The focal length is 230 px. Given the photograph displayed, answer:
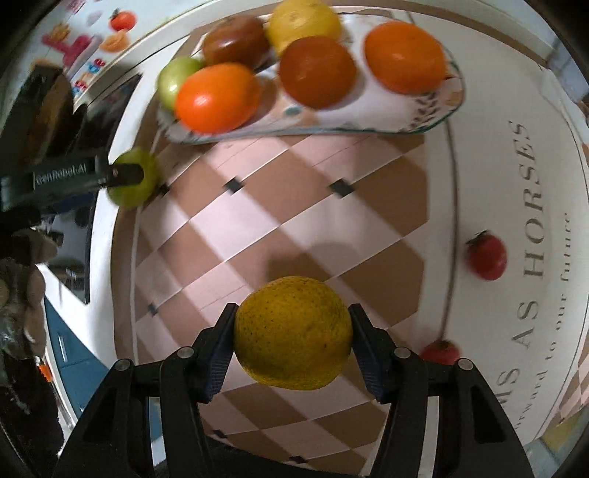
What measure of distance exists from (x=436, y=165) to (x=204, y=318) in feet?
0.731

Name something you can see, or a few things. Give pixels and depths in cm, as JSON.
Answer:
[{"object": "yellow-orange citrus fruit", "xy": [293, 333], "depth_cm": 8.6}, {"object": "checkered mat", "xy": [295, 206], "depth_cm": 16.2}]

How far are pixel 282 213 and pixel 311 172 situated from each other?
0.037 meters

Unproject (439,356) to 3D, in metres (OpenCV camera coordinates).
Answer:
(0.092, 0.067, 0.109)

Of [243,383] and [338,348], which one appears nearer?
[338,348]

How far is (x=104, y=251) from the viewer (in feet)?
0.759

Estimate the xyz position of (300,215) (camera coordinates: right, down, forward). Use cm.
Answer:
(0.5, -2.5, 16.0)

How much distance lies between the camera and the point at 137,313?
20.6 centimetres

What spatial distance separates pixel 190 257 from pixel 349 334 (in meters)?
0.149

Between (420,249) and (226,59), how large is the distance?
0.698ft

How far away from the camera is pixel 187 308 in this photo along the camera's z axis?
18.5cm

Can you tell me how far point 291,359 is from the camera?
0.274ft

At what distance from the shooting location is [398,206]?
142 mm

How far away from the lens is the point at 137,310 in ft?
0.675

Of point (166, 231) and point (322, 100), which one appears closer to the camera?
point (322, 100)

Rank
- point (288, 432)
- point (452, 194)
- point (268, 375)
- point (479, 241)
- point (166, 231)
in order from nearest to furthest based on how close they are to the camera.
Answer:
point (268, 375) → point (479, 241) → point (452, 194) → point (288, 432) → point (166, 231)

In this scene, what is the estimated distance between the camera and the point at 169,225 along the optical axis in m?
0.194

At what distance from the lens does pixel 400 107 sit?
0.431 ft
